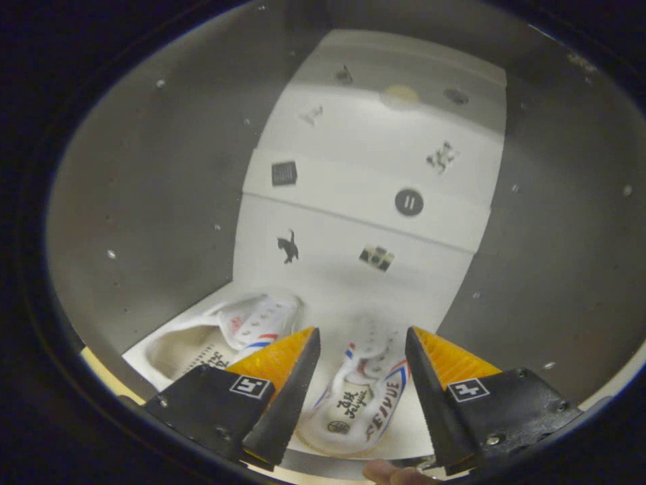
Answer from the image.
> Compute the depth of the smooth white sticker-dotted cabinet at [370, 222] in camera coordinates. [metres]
0.273 m
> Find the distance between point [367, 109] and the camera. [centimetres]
24.6 cm
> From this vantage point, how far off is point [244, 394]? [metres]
0.065 m
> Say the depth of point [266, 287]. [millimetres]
318 mm
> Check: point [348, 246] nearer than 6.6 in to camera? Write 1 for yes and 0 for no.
0
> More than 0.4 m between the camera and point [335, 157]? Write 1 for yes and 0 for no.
0
